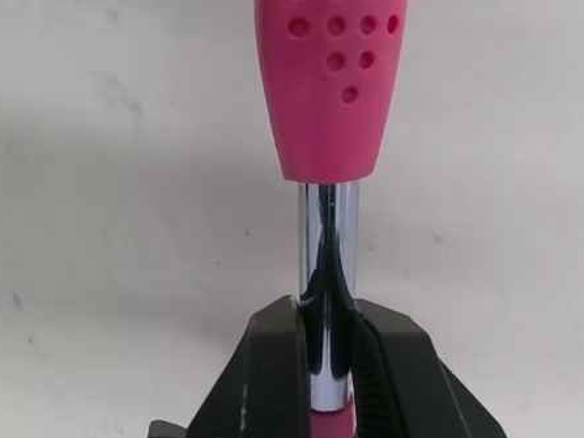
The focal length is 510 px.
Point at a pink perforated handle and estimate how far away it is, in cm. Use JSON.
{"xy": [329, 11], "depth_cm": 7.0}
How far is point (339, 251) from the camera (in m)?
0.093
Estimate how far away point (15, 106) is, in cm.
12.3
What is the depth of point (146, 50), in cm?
11.9
